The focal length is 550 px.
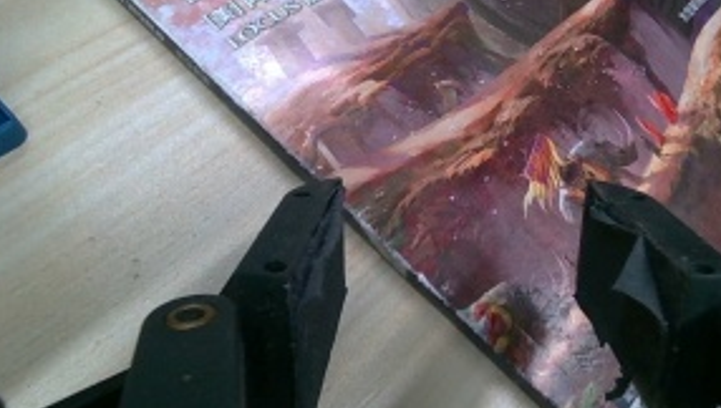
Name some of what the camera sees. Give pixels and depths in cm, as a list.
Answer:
- magazine (538,59): 15.1 cm

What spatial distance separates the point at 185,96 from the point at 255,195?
32mm

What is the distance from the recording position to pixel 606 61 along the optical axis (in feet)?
0.508

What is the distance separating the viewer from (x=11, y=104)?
12.9 centimetres

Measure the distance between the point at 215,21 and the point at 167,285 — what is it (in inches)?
2.69

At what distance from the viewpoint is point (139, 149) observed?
12.9 cm

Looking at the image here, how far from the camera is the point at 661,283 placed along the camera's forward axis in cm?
6.4

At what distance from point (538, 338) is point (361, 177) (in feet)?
0.177

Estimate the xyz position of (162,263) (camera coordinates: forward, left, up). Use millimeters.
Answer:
(119, 41, -12)

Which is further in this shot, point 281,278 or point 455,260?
point 455,260

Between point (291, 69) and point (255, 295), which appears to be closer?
point (255, 295)

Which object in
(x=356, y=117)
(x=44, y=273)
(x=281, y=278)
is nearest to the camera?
(x=281, y=278)

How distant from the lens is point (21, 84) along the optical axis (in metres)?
0.132

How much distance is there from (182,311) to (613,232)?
0.196 ft

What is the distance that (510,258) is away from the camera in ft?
0.408

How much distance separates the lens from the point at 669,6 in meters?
0.170

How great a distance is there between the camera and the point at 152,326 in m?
0.069

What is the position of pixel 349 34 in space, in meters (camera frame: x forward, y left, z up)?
(0.145, 0.003, 0.045)
